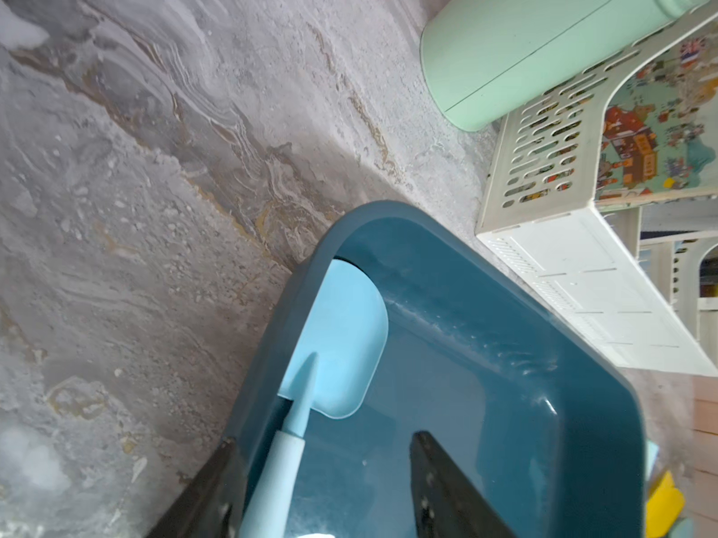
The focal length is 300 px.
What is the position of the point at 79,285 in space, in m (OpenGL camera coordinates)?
(-0.129, -0.007, -0.125)

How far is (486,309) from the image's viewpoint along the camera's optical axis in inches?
8.61

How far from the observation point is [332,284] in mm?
184

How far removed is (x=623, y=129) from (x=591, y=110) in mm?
39

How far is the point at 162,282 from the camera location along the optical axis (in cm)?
14.5

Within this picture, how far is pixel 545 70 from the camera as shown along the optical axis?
23.6 centimetres

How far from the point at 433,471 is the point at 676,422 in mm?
741

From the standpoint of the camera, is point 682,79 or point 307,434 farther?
point 682,79

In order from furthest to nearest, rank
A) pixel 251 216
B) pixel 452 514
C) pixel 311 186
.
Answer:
pixel 311 186
pixel 251 216
pixel 452 514

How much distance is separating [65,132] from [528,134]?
348 millimetres

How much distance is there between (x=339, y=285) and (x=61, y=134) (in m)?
0.155

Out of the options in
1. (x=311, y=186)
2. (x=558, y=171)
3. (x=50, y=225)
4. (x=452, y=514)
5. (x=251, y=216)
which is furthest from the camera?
(x=558, y=171)

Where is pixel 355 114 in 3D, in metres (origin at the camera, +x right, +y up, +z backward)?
(-0.004, 0.109, -0.230)

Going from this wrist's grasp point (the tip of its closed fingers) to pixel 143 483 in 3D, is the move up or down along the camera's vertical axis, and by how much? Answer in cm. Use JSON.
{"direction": "down", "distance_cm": 4.4}

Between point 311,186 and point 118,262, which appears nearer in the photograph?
point 118,262

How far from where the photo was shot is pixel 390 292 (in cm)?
21.6

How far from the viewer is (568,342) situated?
0.232m

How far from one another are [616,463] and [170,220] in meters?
0.379

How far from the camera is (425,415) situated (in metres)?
0.230

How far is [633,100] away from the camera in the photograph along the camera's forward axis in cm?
28.6

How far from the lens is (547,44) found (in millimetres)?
220

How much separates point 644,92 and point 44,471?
462 millimetres

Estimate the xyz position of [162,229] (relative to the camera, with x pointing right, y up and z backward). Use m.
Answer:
(-0.103, 0.019, -0.147)

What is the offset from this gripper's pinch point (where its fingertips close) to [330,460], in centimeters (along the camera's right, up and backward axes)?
(-0.8, -5.9, -9.1)

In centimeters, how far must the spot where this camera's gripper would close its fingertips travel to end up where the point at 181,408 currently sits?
9.6

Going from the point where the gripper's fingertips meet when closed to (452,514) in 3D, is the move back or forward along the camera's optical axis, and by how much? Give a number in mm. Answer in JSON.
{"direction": "back", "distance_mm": 28}

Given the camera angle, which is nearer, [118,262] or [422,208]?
[118,262]
